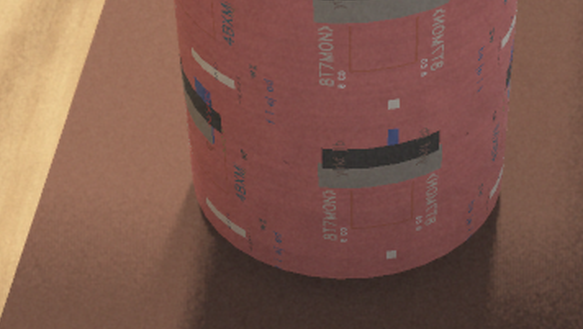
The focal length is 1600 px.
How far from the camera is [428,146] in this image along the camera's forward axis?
384 mm

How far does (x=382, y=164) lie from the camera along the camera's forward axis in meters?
0.384

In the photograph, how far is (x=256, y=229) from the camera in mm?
408

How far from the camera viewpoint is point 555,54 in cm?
48.2

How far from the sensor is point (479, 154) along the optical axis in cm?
40.1

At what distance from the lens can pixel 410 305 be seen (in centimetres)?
41.1

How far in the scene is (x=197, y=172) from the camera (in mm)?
422

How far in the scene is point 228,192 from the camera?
407 mm
